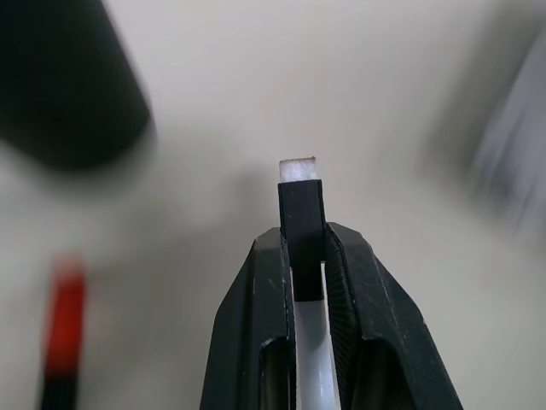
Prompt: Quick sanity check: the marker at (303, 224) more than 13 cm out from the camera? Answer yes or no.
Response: no

